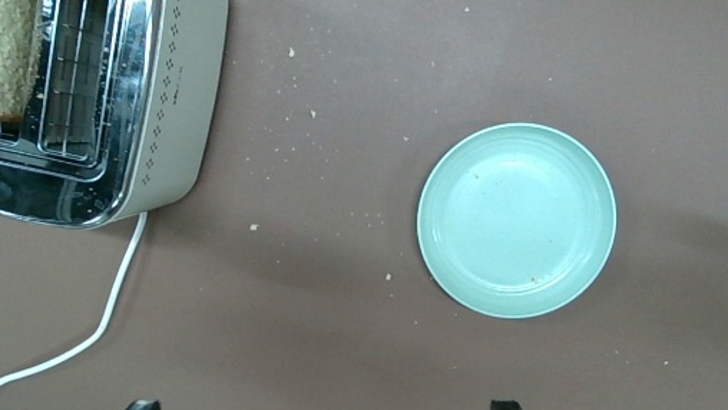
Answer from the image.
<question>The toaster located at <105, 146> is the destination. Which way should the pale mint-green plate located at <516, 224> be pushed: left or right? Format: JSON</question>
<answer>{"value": "left"}</answer>
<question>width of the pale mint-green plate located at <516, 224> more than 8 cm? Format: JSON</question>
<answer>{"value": true}</answer>
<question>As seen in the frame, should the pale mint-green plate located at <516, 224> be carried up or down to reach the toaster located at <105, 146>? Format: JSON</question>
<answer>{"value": "up"}</answer>
